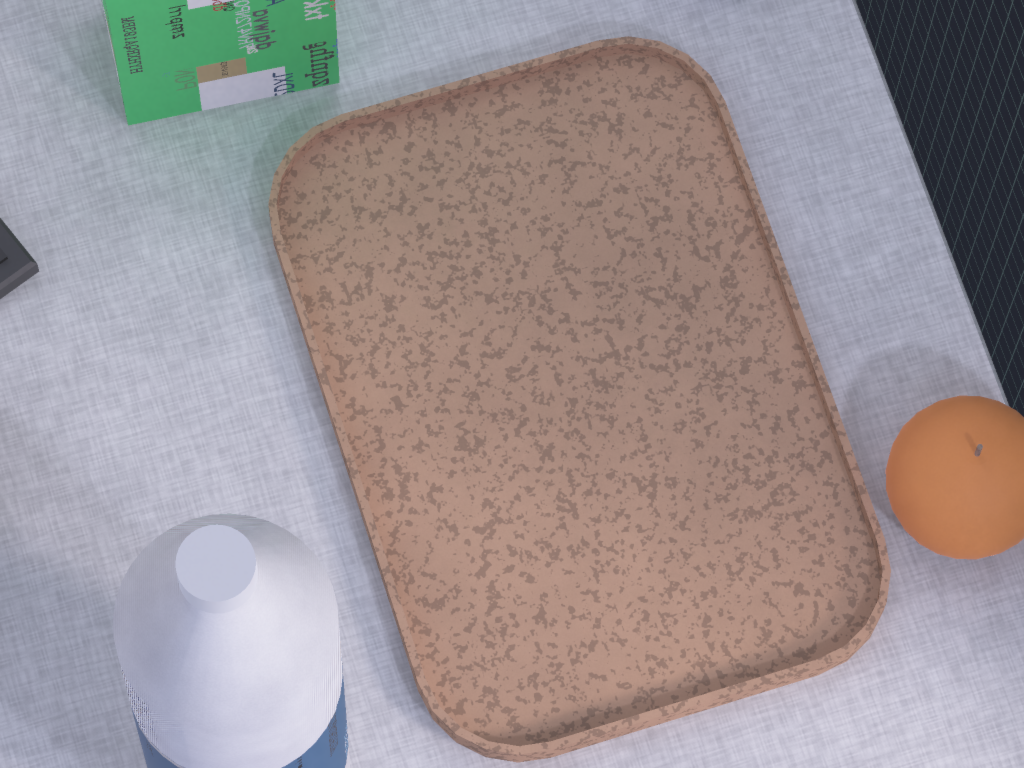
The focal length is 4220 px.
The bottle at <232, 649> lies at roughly 1.6 m from the camera.
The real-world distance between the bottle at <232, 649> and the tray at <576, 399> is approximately 0.4 m.
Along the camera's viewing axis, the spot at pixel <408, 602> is 1.9 m out.
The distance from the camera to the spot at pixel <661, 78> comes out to 2.0 m.
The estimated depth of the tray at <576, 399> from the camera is 1.9 m.
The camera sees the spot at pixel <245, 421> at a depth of 1.9 m.
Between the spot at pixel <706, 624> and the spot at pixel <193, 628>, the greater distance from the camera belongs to the spot at pixel <706, 624>.
